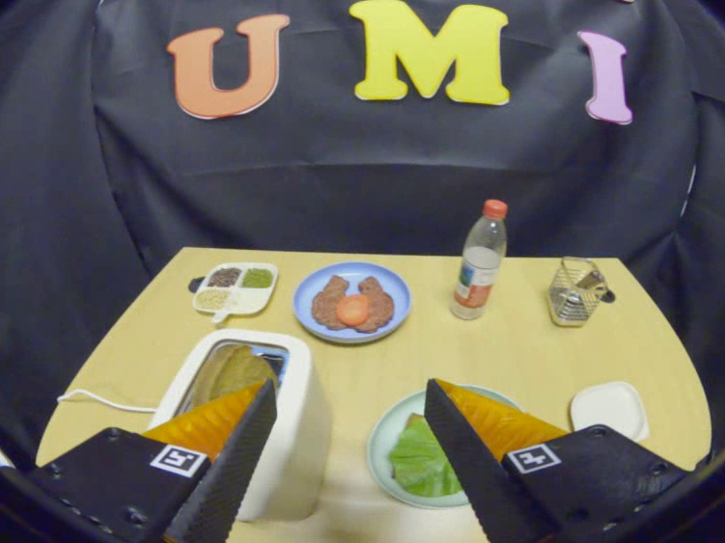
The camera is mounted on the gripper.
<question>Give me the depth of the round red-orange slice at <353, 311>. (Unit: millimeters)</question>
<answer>Maybe 516 millimeters.</answer>
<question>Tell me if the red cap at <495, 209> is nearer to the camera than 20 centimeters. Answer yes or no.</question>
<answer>No.</answer>
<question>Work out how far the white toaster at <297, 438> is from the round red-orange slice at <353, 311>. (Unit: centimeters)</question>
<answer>That's roughly 32 centimeters.</answer>
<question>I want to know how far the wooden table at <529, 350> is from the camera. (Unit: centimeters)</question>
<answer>It's about 45 centimeters away.</answer>
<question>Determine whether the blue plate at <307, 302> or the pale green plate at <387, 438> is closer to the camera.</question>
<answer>Closer: the pale green plate</answer>
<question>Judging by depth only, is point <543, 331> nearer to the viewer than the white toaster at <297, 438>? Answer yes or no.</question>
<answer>No.</answer>
